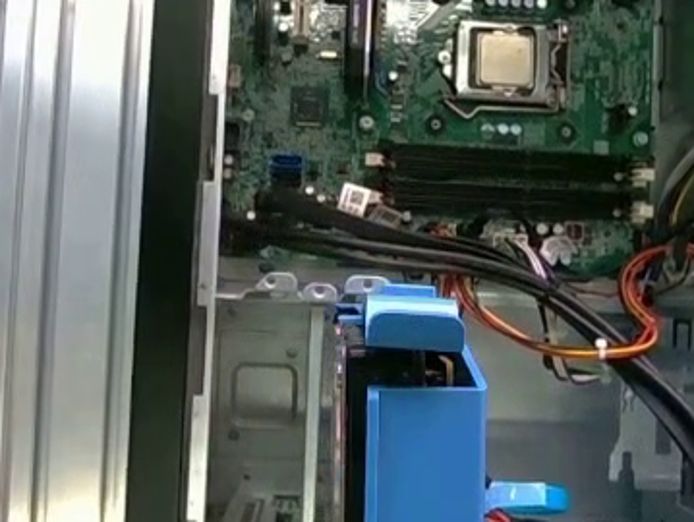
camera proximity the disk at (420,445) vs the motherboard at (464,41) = the disk
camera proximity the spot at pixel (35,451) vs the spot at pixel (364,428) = the spot at pixel (364,428)
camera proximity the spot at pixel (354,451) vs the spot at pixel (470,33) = the spot at pixel (354,451)
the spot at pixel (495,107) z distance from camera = 428mm
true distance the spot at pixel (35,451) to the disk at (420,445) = 372mm
